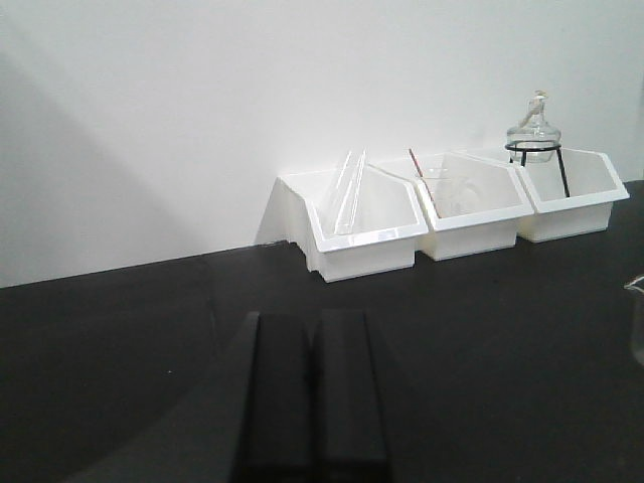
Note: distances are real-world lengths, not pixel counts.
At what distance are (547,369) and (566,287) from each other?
0.180 metres

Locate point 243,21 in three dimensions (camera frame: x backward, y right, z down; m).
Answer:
(-0.736, -0.100, -0.291)

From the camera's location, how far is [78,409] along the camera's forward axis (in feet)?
1.438

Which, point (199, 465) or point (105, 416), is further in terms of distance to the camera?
point (105, 416)

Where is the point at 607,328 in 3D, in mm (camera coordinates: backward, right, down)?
(-489, 288, 107)

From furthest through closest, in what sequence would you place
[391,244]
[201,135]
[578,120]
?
[578,120]
[201,135]
[391,244]

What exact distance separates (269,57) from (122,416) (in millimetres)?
540

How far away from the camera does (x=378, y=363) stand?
0.094 m

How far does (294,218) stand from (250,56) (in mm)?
254

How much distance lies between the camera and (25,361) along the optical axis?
1.717ft

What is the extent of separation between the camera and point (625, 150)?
0.987m

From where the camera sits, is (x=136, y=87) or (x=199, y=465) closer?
(x=199, y=465)

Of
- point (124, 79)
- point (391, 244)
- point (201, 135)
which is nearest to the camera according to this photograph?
point (391, 244)

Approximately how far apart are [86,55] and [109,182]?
0.179m

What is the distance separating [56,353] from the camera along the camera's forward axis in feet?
1.755

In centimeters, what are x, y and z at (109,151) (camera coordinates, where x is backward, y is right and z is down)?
(-73.3, -29.6, -9.9)

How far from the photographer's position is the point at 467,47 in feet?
2.767

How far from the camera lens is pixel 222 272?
0.719m

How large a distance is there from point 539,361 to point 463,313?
0.350ft

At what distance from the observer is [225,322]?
1.872ft

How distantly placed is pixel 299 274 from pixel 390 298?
149mm

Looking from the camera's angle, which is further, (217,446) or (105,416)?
(105,416)

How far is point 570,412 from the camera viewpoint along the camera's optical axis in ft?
1.248
